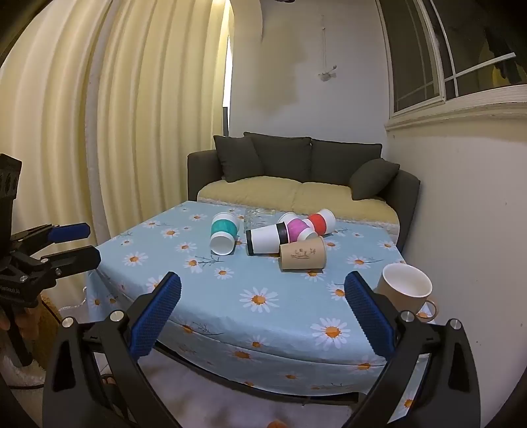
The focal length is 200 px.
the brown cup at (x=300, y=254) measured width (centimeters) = 6
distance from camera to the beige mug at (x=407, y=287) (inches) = 10
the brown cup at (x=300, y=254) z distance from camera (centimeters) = 39
